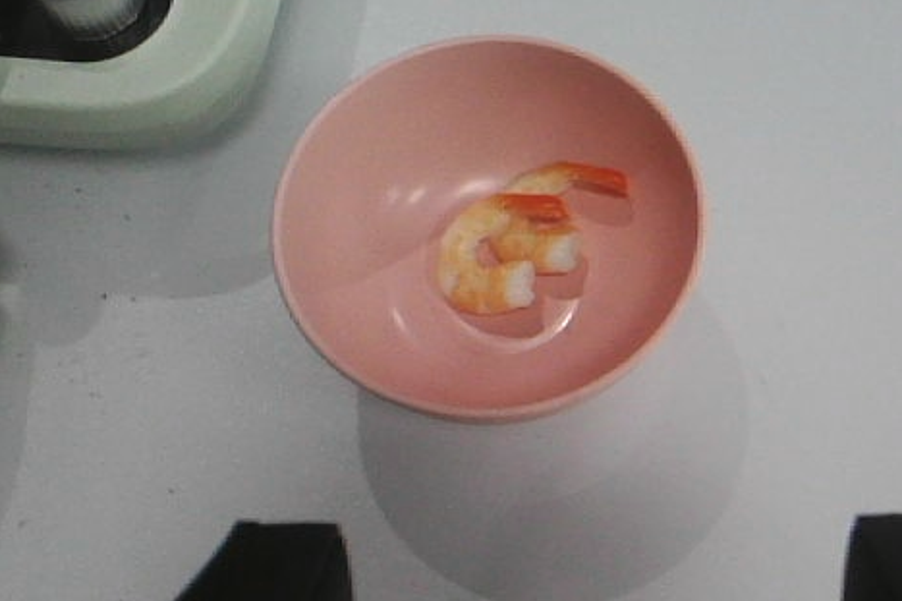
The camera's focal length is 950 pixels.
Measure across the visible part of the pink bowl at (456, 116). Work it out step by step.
Real span ~ 13.2 cm
Opposite edges: (273, 228), (702, 228)
Apparent span = 702 - 273 = 429 px
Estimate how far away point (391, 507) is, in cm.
31.9
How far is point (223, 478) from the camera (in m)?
0.323
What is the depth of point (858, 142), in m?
0.372
